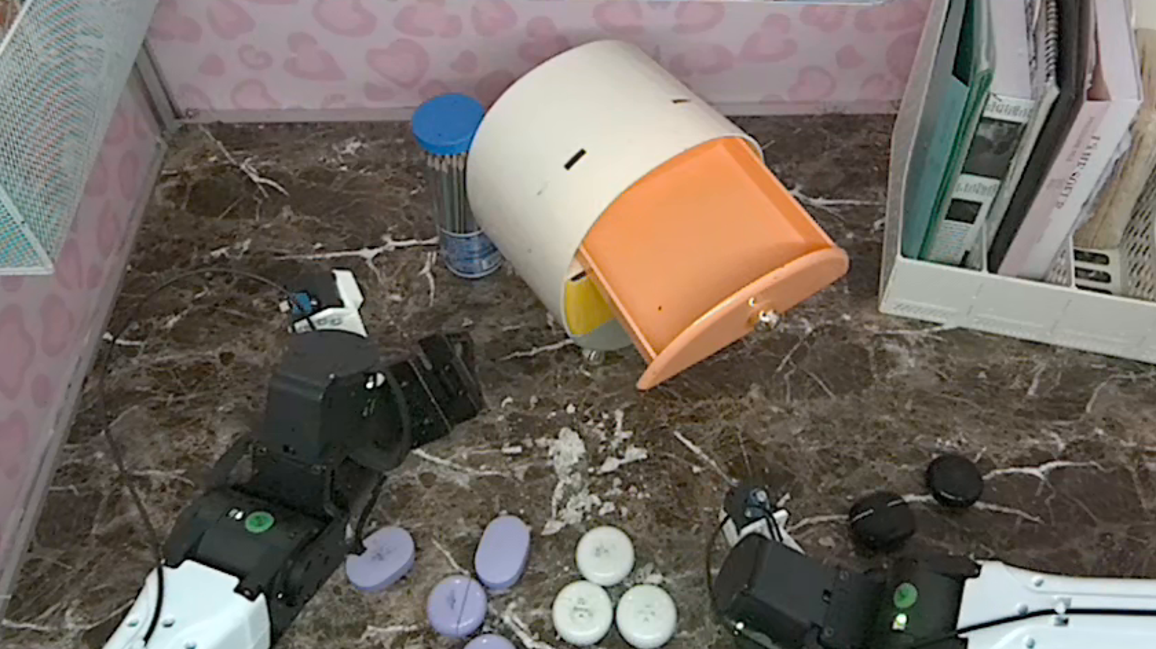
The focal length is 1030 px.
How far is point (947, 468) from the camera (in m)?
0.931
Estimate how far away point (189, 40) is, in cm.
119.2
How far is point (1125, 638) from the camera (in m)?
0.505
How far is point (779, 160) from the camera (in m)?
1.195
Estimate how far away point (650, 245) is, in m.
0.874
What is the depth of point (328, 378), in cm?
60.3
